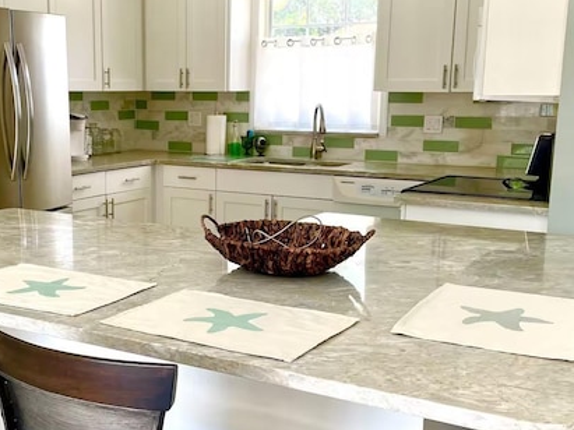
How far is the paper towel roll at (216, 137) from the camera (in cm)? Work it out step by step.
Endpoints: (216, 114), (216, 155)
Actual size ≈ 29.7 cm
Size in pixels = 155 − 114 = 41 px
Focal length ≈ 690 px
Distance = focal length × actual size / size in pixels = 690 × 29.7 / 41 = 499.8 cm
